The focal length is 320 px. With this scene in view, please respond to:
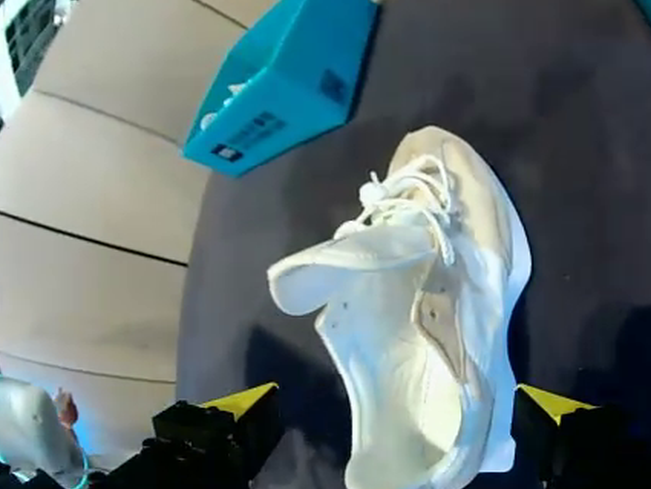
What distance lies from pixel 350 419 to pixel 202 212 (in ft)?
2.302

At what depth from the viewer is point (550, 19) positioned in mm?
229

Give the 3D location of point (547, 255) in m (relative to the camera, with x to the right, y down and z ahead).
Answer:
(0.161, 0.005, 0.196)

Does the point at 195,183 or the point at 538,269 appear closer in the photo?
the point at 538,269

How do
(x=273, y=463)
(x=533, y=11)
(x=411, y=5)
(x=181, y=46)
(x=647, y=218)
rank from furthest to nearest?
(x=181, y=46) → (x=411, y=5) → (x=273, y=463) → (x=533, y=11) → (x=647, y=218)

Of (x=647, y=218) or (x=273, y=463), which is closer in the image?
(x=647, y=218)

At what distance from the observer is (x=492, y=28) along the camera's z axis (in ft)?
0.944

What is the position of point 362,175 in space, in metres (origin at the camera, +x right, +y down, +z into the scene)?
(0.042, -0.082, 0.376)

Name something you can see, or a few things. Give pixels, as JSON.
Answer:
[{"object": "white shoe", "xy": [423, 341]}]

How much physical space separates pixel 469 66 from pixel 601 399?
349 millimetres

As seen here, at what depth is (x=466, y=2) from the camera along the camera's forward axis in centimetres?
33.2

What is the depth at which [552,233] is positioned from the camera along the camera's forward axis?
7.76 inches

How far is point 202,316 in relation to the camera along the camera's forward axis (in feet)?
2.189

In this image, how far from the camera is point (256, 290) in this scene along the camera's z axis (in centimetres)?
49.8

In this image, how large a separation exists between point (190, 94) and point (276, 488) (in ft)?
6.214

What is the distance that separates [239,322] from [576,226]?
1.614 feet

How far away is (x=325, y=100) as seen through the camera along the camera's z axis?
40.6 cm

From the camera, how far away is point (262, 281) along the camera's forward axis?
1.601 feet
